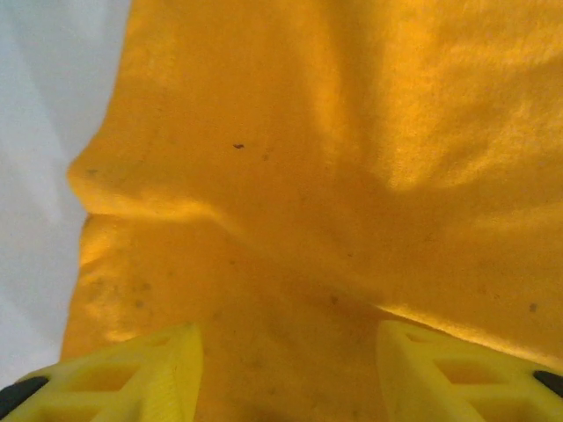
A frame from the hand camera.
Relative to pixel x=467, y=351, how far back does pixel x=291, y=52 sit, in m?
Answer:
roughly 0.03 m
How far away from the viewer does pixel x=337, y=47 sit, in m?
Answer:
roughly 0.10 m
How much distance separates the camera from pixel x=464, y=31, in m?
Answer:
roughly 0.09 m
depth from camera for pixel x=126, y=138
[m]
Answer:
roughly 0.12 m
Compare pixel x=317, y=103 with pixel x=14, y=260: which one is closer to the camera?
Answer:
pixel x=317, y=103
